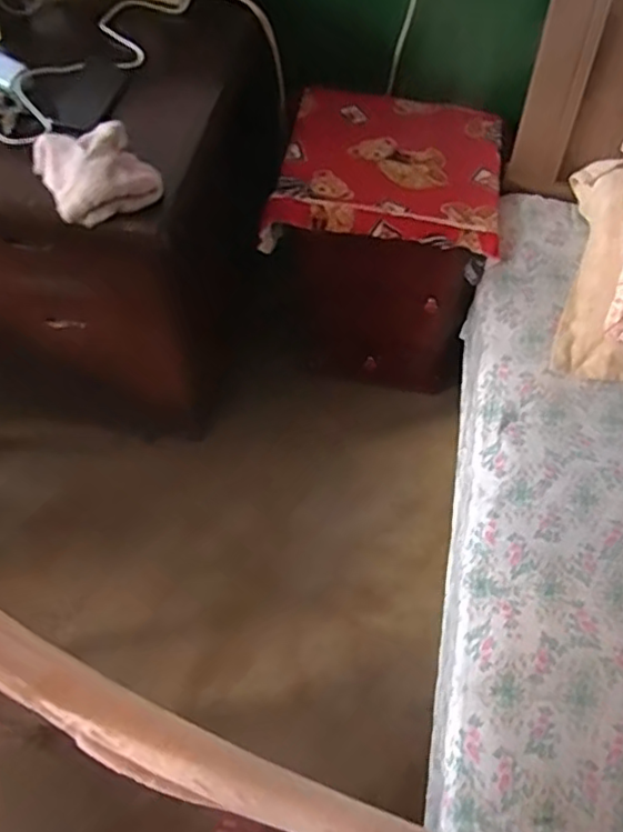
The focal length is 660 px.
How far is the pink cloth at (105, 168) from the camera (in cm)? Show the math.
Endpoints: (55, 208), (160, 172)
Physical size ~ 15.0 cm
Apparent size = sqrt((160 - 55)**2 + (208 - 172)**2) = 111 px
Depth = focal length * physical size / apparent size = 660 * 15.0 / 111 = 89.2 cm
